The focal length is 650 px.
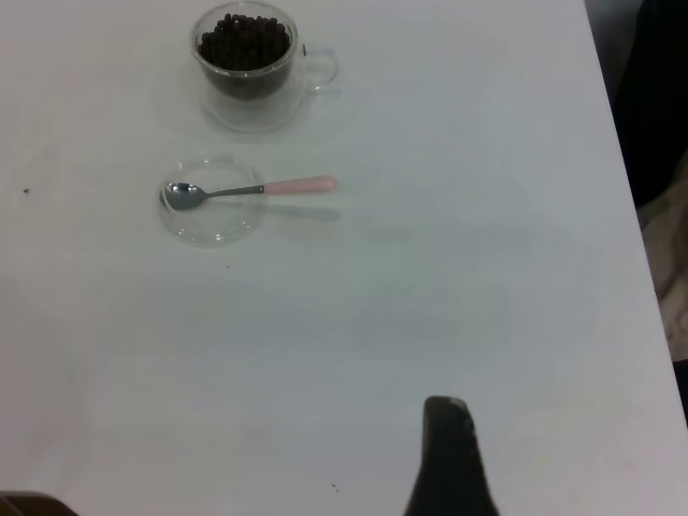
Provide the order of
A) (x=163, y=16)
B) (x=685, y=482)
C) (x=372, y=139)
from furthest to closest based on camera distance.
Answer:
(x=163, y=16) > (x=372, y=139) > (x=685, y=482)

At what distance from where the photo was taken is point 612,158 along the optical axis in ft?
1.920

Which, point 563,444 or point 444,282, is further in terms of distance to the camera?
point 444,282

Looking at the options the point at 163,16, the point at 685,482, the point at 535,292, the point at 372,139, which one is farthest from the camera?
the point at 163,16

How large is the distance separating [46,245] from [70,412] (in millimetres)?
141

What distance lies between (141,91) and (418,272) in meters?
0.307

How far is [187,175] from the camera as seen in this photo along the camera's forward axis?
56.2cm

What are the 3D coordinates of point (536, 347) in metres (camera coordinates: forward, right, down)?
(0.496, 0.150, 0.063)

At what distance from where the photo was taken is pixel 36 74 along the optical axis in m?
0.611

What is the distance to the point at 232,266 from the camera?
20.51 inches

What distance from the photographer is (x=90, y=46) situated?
63.1cm

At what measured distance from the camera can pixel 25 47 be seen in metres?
0.627

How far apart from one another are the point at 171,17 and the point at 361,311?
367 mm

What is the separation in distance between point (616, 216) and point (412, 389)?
0.237 meters

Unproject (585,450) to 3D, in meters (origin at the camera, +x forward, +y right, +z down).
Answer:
(0.460, 0.172, 0.131)

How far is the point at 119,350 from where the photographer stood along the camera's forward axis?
1.585 ft

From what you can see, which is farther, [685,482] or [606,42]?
[606,42]

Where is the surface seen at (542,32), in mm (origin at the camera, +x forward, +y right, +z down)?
(660, 204, -231)

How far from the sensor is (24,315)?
0.494 metres

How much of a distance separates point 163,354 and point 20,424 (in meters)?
0.105

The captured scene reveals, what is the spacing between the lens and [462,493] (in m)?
0.090

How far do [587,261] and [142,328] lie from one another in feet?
1.163

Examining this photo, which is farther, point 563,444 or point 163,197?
point 163,197
